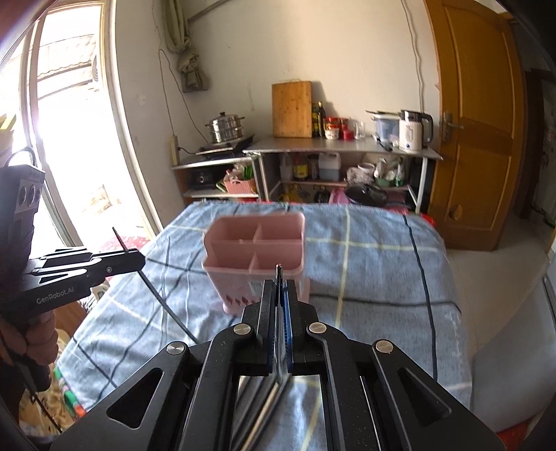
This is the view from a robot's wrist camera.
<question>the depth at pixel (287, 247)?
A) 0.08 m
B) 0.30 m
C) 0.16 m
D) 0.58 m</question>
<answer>B</answer>
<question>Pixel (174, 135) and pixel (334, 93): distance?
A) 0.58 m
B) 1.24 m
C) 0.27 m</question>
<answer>B</answer>
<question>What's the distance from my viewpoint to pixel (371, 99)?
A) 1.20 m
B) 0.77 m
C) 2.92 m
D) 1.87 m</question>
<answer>A</answer>
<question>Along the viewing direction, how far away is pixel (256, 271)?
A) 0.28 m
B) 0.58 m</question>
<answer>A</answer>
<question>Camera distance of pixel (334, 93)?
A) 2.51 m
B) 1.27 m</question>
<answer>B</answer>
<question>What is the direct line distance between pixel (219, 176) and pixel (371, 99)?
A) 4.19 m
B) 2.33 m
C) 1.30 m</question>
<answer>C</answer>
